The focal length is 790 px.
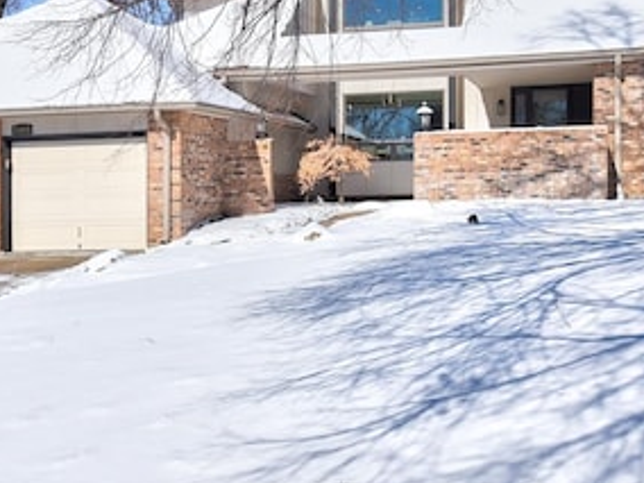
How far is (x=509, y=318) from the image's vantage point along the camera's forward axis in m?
5.21

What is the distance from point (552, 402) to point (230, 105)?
10.8 m

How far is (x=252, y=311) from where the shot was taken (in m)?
6.59

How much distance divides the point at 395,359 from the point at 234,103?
33.1 feet

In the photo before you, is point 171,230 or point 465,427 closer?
point 465,427

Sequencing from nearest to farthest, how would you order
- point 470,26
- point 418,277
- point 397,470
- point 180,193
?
1. point 397,470
2. point 418,277
3. point 180,193
4. point 470,26

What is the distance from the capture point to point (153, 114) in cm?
1275

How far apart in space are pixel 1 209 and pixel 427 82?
27.4 ft

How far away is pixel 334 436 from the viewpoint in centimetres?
391

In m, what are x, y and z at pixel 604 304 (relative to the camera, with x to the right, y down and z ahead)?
(1.82, 0.40, 5.09)

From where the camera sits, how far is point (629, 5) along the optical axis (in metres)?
14.9

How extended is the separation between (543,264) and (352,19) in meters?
10.7

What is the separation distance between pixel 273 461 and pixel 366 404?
2.27 feet

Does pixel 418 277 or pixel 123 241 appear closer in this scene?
pixel 418 277

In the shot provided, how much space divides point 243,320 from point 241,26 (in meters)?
2.28

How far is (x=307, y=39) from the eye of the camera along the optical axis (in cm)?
1639

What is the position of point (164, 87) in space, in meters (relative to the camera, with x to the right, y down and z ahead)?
(-2.55, -2.51, 12.71)

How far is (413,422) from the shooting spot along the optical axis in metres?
3.91

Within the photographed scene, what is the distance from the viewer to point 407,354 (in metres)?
4.86

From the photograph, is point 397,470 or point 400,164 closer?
point 397,470

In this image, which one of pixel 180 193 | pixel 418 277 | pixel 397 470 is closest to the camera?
pixel 397 470

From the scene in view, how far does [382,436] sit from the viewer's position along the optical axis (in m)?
3.82

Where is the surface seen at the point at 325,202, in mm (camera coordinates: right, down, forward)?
(78, -796, 15854)
